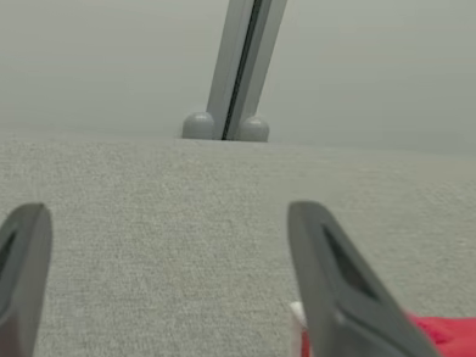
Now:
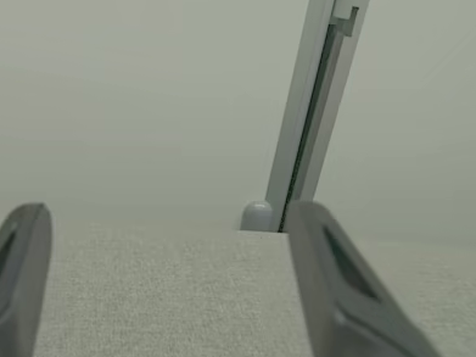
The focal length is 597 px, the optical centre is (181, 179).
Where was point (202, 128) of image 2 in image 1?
[138, 32]
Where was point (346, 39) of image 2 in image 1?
out of view
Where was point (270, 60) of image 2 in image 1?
out of view
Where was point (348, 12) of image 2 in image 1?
out of view
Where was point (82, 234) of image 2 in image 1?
out of view
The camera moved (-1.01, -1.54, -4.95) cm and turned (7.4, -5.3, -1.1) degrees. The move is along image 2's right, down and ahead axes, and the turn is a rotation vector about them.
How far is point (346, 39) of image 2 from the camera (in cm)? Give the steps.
Match in image 1: out of view, so can't triangulate
Depth by eye: about 71.4 cm
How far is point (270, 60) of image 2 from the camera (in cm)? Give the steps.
Match in image 1: out of view, so can't triangulate
Depth by eye: about 71.6 cm
